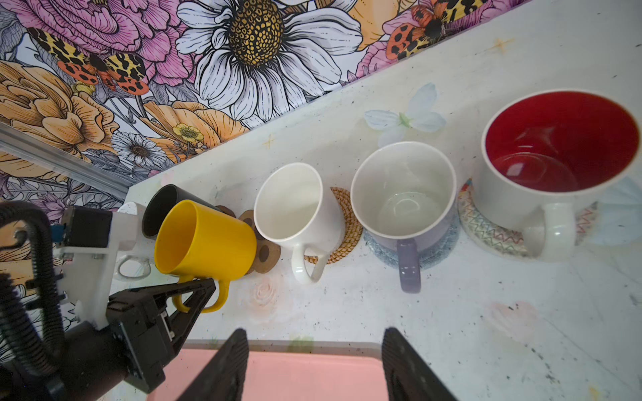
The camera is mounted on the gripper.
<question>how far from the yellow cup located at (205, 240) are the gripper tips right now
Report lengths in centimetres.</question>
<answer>19</answer>
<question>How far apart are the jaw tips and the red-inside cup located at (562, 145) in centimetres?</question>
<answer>25</answer>
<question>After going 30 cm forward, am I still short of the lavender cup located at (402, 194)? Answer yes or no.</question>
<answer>no</answer>
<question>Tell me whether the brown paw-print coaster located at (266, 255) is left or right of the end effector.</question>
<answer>left</answer>
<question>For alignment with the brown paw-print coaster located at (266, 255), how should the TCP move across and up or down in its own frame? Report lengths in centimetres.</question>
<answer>left by 7 and down by 12</answer>
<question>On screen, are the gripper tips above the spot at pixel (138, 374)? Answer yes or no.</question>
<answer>yes</answer>
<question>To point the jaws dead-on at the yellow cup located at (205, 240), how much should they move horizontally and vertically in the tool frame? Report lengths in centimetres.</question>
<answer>left by 12 and down by 5</answer>
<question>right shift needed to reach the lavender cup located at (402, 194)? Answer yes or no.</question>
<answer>yes</answer>
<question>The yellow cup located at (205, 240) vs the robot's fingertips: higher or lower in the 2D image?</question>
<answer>higher</answer>
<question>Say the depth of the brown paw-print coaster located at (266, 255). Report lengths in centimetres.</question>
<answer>34</answer>
